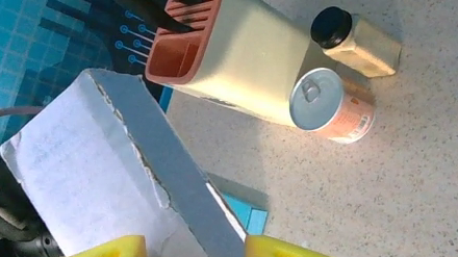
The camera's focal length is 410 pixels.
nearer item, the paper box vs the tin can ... paper box
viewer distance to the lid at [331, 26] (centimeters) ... 42
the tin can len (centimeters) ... 9
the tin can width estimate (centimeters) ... 6
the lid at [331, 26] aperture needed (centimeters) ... 4
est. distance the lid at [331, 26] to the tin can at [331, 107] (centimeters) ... 9
